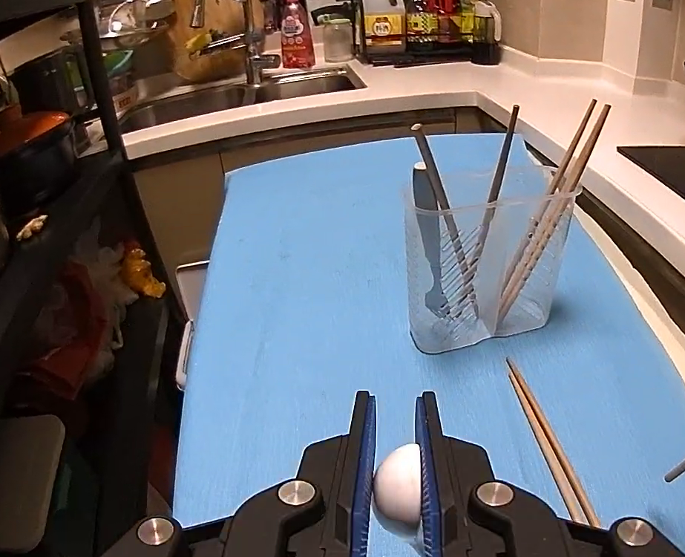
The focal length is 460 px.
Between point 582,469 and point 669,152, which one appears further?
point 669,152

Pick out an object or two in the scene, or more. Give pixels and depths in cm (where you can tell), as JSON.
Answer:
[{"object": "white utensil", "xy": [397, 481], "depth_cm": 10.4}, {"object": "sink", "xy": [248, 93], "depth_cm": 124.2}, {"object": "blue mat", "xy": [308, 268], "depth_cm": 55.0}, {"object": "black shelf rack", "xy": [77, 206], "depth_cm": 67.7}, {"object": "clear plastic holder", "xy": [490, 261]}]

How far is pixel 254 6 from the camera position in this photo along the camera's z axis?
1183mm

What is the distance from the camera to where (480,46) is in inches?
47.49

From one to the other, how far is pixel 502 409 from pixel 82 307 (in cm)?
74.6

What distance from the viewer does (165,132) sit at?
93.4 centimetres

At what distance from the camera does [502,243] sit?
36.2 cm

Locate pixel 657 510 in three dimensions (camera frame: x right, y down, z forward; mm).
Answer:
(233, 177, 252)

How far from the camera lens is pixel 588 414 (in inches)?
13.23

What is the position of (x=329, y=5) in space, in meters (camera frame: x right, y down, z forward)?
(-0.070, -0.931, 1.368)

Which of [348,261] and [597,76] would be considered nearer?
[348,261]

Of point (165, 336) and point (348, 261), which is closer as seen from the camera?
point (348, 261)

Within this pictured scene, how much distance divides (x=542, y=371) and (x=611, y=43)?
3.550 feet

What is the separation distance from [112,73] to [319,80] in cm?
62.5

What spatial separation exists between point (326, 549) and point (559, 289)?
469 millimetres

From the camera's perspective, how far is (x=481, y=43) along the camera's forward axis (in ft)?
3.944

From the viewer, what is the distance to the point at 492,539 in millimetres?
67

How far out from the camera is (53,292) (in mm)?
685
